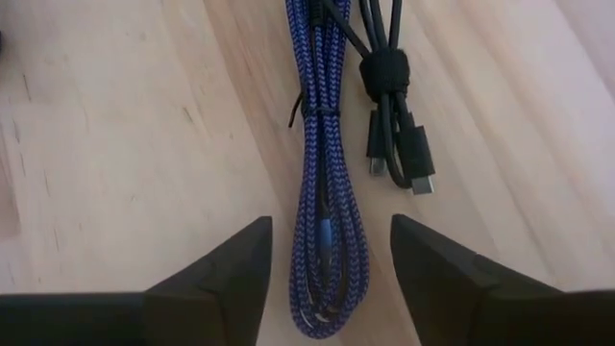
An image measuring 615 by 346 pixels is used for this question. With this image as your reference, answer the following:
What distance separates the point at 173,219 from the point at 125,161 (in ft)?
0.111

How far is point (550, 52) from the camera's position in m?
0.130

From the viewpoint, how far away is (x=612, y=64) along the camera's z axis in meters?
0.127

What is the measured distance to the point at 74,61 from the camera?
0.468 ft

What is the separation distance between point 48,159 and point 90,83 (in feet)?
0.127

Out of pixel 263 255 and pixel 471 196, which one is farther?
pixel 471 196

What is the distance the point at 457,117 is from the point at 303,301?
0.313 feet

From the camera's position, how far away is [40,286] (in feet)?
0.427

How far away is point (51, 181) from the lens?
0.136 metres

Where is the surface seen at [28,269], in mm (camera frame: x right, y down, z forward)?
(-118, 40, 131)

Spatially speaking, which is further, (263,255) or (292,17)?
(292,17)

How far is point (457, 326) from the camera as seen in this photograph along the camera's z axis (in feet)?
0.226

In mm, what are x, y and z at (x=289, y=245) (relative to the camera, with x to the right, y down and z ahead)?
(-6, 28, 126)

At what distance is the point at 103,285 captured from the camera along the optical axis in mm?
129

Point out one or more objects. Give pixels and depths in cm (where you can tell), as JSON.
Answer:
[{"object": "small plug", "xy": [416, 154], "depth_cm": 11.8}, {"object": "coiled blue-purple braided USB cable", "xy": [325, 183]}]

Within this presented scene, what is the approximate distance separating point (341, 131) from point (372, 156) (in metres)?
0.017

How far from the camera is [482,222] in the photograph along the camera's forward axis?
0.402 ft

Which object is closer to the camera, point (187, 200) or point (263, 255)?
point (263, 255)
